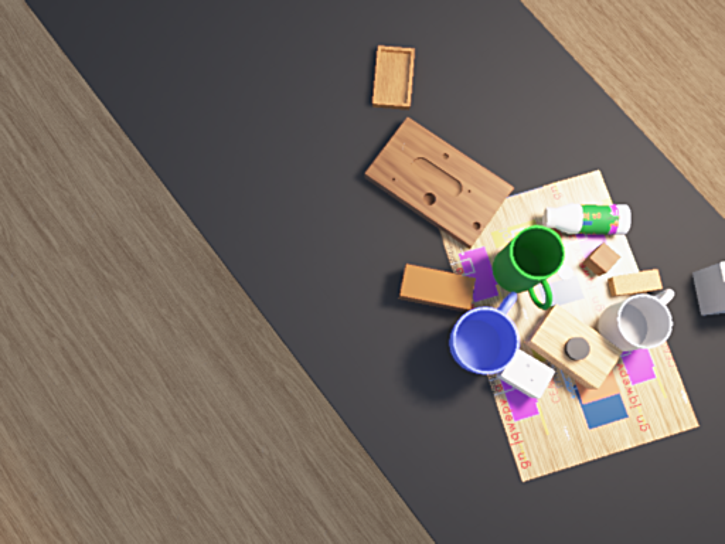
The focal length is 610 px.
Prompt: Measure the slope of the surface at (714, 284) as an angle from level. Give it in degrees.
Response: 90 degrees

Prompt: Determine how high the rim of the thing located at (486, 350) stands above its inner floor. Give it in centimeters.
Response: 7.4 cm

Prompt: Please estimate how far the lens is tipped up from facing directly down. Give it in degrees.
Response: 11 degrees

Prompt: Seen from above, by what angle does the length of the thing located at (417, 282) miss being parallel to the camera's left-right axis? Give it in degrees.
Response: 12 degrees

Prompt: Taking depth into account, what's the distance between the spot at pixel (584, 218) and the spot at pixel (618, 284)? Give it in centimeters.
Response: 10.8 cm

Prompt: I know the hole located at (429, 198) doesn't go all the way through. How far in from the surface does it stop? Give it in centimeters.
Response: 1.2 cm

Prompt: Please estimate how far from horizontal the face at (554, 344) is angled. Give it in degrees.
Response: 1 degree

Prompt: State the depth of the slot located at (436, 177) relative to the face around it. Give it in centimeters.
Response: 0.7 cm

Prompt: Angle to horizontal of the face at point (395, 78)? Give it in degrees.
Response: 0 degrees

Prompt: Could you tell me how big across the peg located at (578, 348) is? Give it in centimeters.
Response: 3.3 cm

